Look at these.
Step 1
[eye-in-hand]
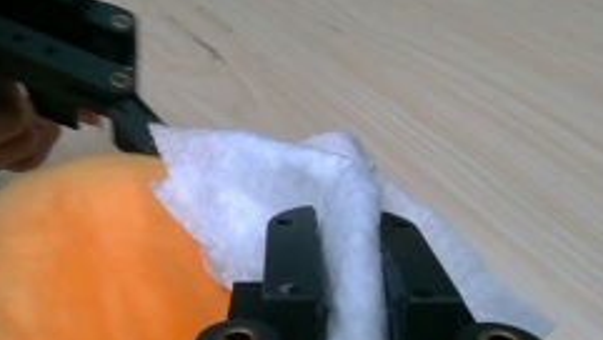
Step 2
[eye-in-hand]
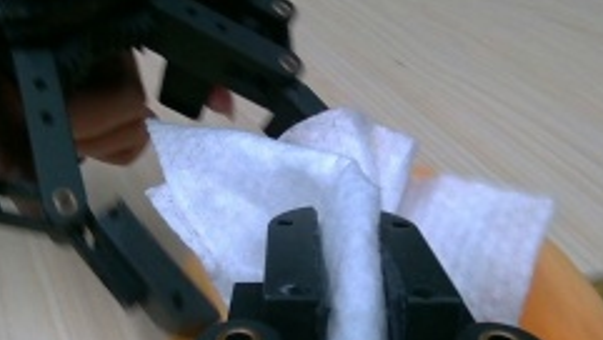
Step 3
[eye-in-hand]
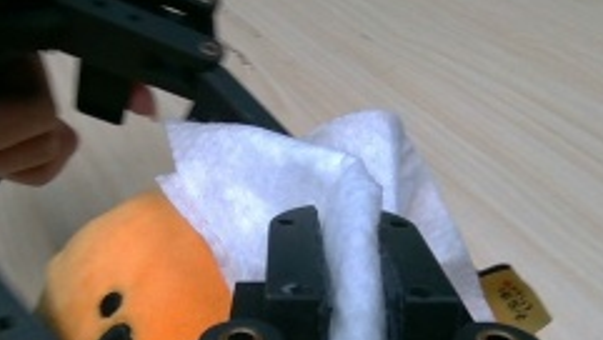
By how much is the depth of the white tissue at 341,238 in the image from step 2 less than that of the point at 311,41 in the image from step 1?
29.4 cm.

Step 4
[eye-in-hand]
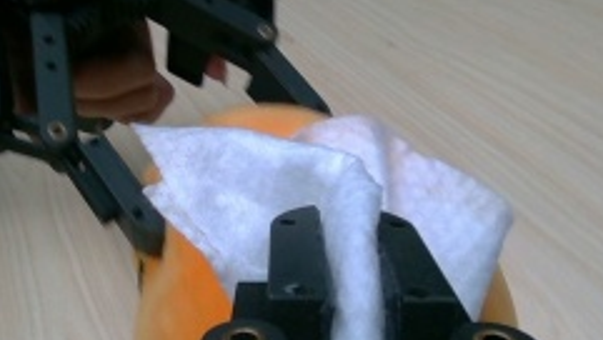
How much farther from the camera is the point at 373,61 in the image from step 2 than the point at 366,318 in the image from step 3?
32.0 cm.

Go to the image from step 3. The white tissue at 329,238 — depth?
9.5 cm.

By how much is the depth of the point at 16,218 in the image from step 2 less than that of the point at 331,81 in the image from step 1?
21.6 cm.

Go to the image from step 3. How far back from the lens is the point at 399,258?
8.4 cm.

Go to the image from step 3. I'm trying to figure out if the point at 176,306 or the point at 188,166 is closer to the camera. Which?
The point at 176,306.

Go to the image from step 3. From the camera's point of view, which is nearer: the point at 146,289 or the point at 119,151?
The point at 146,289.

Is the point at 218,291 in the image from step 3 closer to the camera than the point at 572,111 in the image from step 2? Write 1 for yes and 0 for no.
1

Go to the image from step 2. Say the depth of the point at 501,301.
10.8 cm.

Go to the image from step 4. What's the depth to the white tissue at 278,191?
11.9 cm.

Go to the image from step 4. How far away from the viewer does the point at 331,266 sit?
9.1 cm.

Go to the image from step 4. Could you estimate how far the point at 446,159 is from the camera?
31.3 cm.

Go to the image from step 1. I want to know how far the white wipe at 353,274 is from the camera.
8.7 cm.

